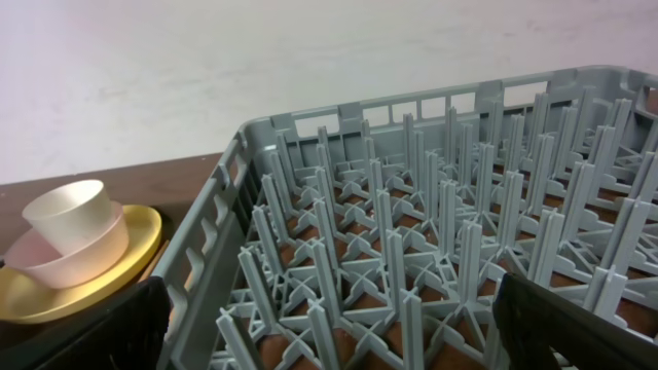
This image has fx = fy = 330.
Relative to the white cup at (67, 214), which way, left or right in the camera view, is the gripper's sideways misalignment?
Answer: right
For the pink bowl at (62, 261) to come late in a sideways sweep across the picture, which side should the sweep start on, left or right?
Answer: right
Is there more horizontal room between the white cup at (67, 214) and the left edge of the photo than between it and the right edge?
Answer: no
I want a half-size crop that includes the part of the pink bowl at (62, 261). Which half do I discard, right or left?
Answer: right
